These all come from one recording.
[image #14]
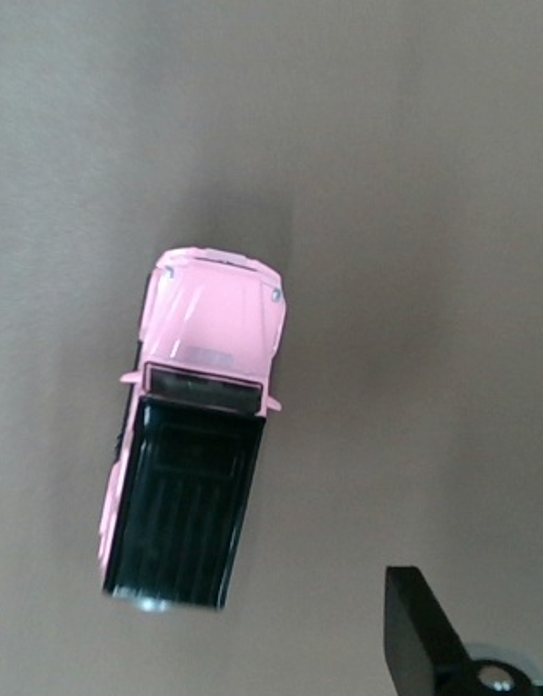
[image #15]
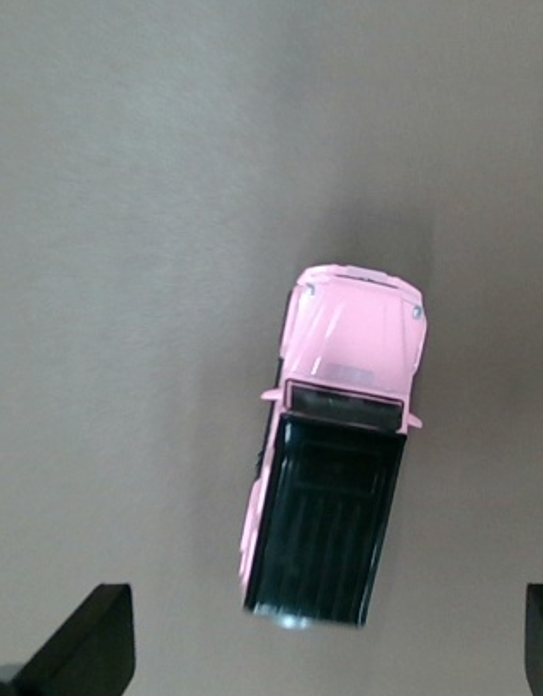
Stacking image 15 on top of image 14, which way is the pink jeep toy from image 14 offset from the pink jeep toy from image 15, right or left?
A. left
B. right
A
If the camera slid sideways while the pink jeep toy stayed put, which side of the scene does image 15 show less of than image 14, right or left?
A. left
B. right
B
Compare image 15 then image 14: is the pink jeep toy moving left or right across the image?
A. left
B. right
A
